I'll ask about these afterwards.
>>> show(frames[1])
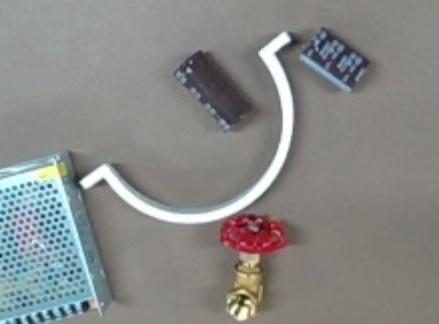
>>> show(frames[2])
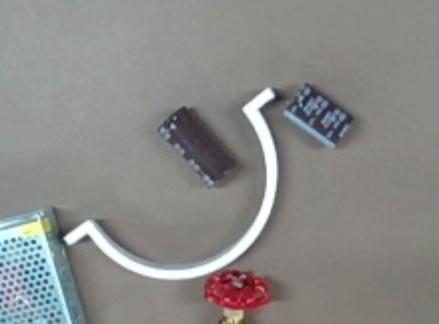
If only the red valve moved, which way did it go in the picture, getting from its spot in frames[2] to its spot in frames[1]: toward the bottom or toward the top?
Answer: Toward the top
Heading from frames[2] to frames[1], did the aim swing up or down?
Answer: Down
